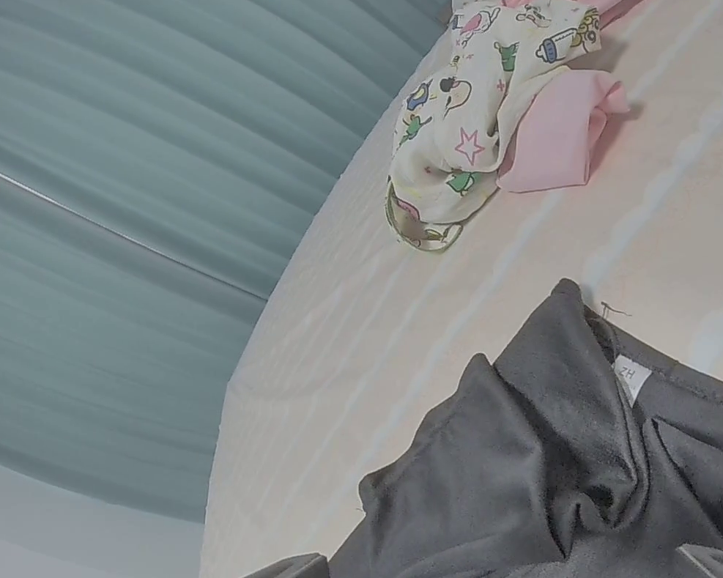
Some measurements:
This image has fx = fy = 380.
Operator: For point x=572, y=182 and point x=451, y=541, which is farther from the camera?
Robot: point x=572, y=182
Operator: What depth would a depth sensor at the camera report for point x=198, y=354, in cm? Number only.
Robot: 184.3
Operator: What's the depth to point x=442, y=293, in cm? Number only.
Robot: 31.4
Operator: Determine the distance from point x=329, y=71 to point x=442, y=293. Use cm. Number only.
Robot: 144.6
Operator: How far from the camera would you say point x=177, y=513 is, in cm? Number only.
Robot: 221.6
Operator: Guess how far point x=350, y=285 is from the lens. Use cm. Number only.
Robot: 57.3
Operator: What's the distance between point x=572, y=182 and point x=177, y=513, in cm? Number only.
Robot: 283.0
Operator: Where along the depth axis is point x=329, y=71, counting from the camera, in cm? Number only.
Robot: 146.6
